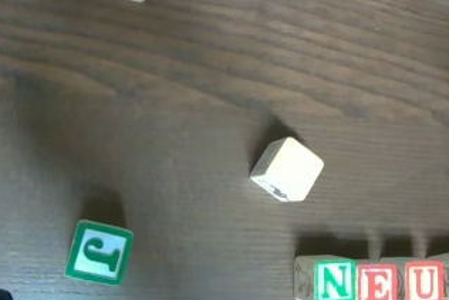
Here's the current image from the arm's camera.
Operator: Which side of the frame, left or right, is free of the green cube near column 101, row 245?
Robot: right
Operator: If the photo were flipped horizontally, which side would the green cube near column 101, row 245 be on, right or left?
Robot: right
